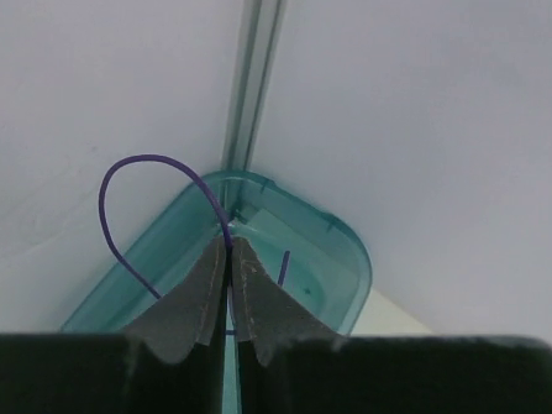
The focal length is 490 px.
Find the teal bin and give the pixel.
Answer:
[331,261]

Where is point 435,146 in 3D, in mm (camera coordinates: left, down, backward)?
(-147, -56, -466)

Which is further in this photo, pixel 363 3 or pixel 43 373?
pixel 363 3

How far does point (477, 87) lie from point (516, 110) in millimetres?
35

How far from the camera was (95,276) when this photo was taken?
0.525m

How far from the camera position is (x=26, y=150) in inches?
12.60

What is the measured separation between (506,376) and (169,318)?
2.42 inches

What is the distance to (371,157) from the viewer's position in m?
0.526

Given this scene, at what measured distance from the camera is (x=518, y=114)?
398mm

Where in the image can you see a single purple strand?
(101, 200)

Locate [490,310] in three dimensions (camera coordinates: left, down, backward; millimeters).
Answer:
(-238, 117, -566)

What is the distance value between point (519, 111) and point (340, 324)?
0.290 meters

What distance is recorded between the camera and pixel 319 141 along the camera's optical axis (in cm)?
55.9

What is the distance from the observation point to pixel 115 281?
0.530 m

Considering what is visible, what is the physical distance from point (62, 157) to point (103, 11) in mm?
118

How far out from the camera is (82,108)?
344mm

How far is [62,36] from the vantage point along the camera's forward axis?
0.946ft

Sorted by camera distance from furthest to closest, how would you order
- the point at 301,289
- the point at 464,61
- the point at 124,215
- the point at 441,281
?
the point at 301,289 → the point at 441,281 → the point at 124,215 → the point at 464,61

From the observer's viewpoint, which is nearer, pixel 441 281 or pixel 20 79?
pixel 20 79
